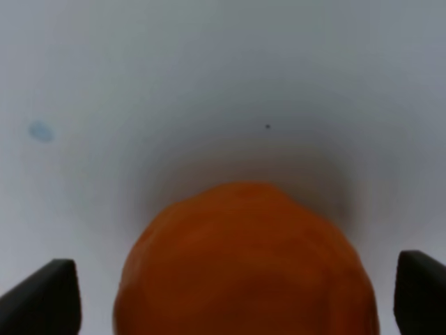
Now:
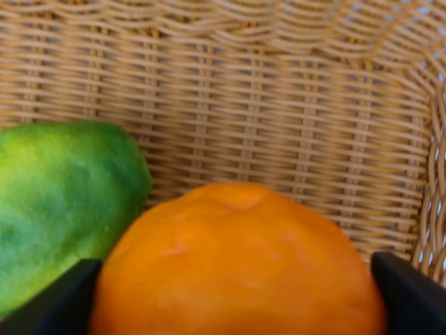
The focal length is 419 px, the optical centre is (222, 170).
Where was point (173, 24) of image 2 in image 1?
out of view
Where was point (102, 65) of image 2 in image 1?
out of view
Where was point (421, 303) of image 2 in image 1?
on the gripper
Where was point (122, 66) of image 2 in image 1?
out of view
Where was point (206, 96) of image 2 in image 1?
out of view
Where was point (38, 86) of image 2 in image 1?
out of view
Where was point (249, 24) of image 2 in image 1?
out of view
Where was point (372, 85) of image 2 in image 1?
out of view
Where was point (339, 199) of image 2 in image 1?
out of view
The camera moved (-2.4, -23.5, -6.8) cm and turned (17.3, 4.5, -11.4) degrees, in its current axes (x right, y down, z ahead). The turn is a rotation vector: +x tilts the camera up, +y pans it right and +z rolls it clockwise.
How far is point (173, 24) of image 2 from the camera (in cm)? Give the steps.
Same point in image 1: out of view, so can't triangulate
Estimated depth: about 18.3 cm
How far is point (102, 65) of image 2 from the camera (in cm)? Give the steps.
Same point in image 1: out of view, so can't triangulate
Estimated depth: about 18.8 cm
